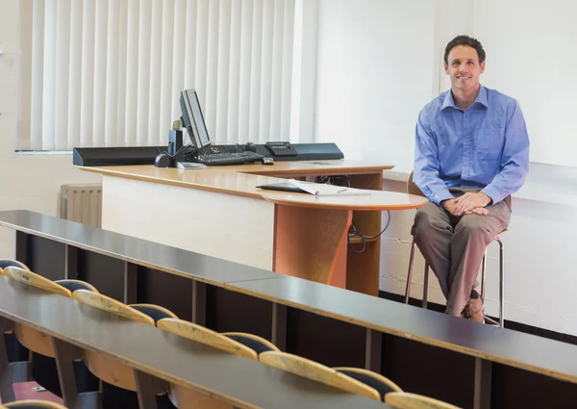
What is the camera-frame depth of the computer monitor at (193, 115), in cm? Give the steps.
Edge pixels: (184, 89), (201, 148)
Actual size parallel to the image plane ≈ 33.0 cm
Size in pixels = √((201 - 184)² + (148 - 89)²) = 61 px
Focal length ≈ 880 px
Distance from the camera = focal length · actual size / size in pixels = 880 · 33.0 / 61 = 476.1 cm
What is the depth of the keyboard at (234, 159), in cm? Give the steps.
Edge pixels: (196, 160), (263, 156)
Actual size parallel to the image plane ≈ 37.7 cm
Size in pixels = √((263 - 196)² + (160 - 156)²) = 67 px
Distance from the camera = focal length · actual size / size in pixels = 880 · 37.7 / 67 = 495.2 cm
